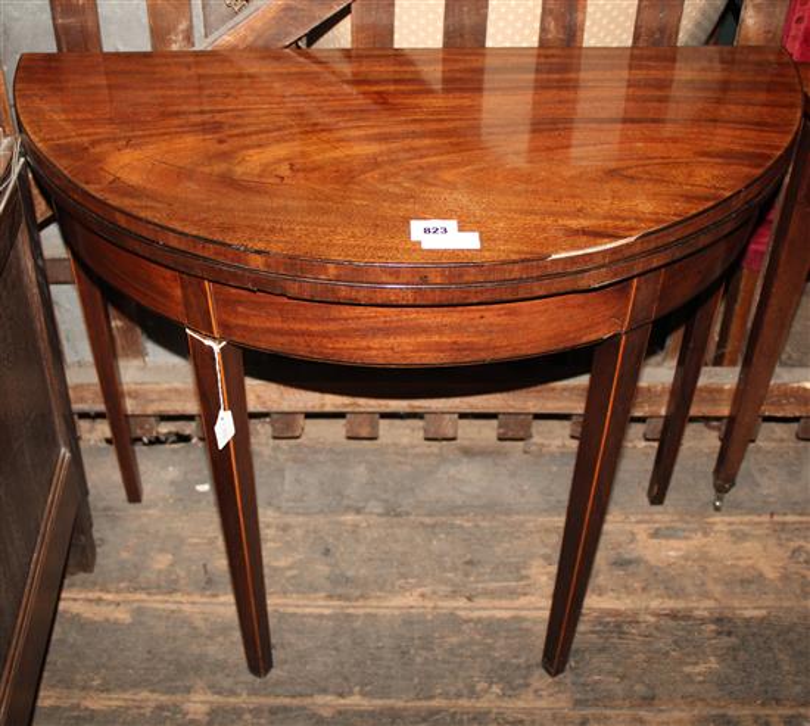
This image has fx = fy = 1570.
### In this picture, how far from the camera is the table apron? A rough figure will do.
6 feet

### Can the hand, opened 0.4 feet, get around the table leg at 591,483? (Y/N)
Y

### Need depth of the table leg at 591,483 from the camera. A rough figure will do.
7 feet

